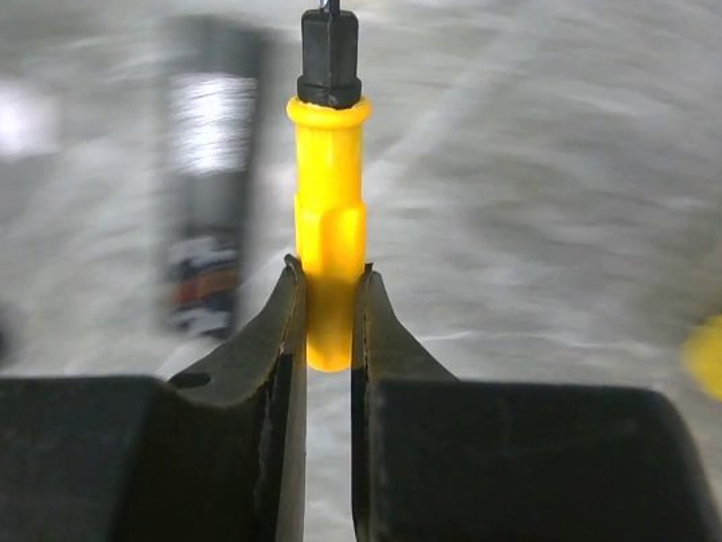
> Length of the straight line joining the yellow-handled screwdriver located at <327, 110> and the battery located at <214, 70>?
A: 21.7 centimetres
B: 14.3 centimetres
B
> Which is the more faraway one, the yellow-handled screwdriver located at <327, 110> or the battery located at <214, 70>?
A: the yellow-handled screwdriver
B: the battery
B
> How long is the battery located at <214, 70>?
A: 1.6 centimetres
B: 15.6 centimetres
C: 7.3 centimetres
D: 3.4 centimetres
B
